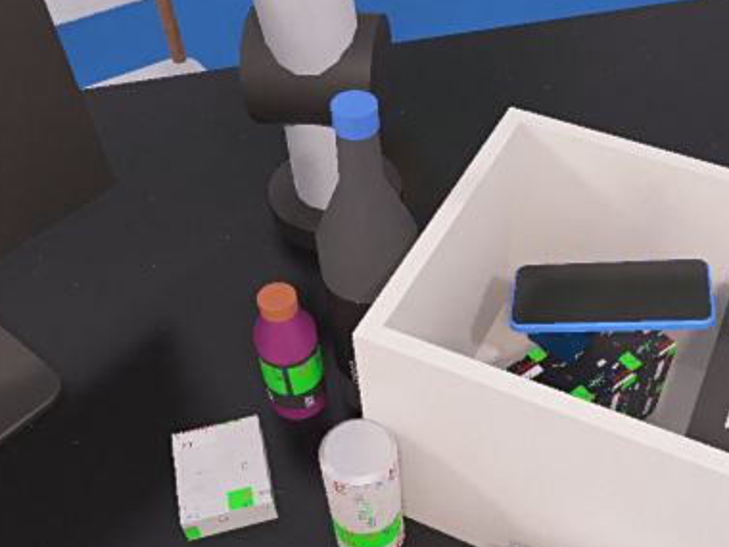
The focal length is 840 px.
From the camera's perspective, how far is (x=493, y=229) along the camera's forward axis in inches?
27.49

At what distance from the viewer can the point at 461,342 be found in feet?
2.361

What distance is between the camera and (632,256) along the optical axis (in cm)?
70.0

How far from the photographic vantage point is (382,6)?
9.065 ft

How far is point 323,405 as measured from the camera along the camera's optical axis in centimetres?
75.9

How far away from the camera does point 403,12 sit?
273.4 cm

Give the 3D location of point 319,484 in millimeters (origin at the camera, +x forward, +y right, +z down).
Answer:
(705, -37, 177)

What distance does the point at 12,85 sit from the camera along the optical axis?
0.706 m

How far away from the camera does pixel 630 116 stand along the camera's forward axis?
1019 millimetres

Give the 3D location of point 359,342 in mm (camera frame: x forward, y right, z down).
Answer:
(532, -3, 44)

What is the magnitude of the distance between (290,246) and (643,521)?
19.66 inches

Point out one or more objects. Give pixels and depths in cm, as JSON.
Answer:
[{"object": "bottle", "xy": [359, 231], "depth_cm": 60.2}, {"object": "phone", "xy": [612, 296], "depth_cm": 60.6}]
